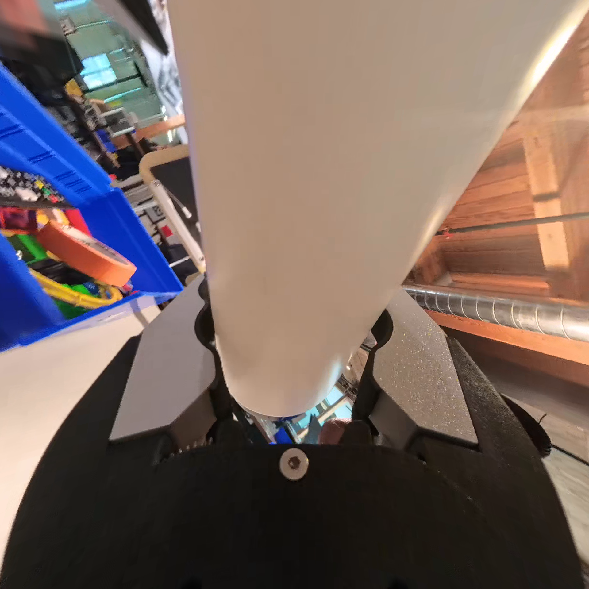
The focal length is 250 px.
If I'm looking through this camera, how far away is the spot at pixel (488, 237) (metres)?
~2.392 metres.
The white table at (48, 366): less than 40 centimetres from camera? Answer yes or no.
Yes.
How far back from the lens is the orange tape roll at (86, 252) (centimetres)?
~26.5 centimetres.
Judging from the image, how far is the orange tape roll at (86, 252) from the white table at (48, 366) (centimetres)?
~12.0 centimetres.
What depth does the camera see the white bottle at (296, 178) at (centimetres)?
~5.1 centimetres.
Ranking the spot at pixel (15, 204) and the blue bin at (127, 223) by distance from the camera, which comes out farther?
The blue bin at (127, 223).
